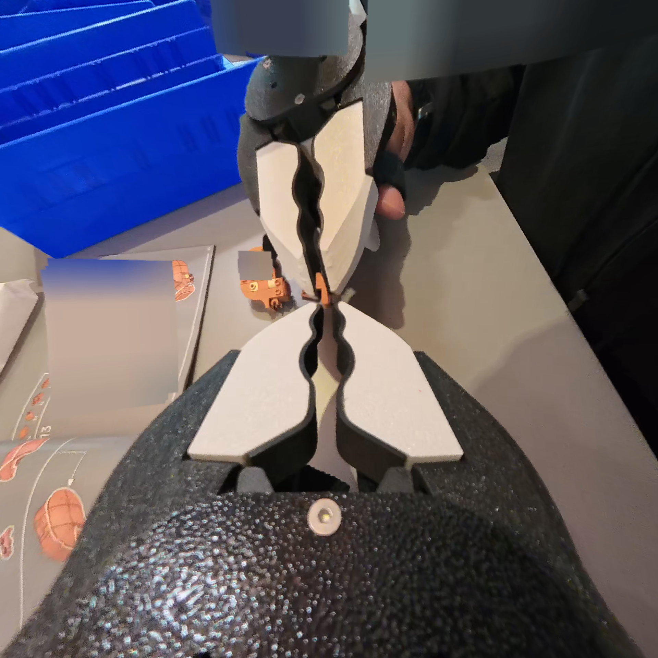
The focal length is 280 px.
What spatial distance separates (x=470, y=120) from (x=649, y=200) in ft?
0.57

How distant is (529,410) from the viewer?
0.19m

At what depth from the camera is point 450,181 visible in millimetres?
302

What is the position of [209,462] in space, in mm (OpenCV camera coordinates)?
(-27, 30, 62)

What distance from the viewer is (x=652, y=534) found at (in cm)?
15.5

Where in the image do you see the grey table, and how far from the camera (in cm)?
(463, 284), 24.0 cm

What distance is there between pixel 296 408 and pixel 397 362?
3.6cm

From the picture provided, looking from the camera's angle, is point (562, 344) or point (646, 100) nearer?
point (646, 100)

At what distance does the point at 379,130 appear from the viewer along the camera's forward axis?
0.13 metres

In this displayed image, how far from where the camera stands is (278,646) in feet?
0.12

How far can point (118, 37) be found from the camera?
12.80 inches

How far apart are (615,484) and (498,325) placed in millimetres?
117

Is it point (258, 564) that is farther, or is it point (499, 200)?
point (499, 200)

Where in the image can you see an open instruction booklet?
(107,320)

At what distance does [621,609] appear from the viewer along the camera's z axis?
0.14 meters

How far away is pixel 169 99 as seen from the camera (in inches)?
9.02

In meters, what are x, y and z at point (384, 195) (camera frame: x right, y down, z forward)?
(0.030, -0.073, 0.150)

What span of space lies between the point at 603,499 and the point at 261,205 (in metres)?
0.26

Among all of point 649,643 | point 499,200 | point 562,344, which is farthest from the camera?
point 499,200
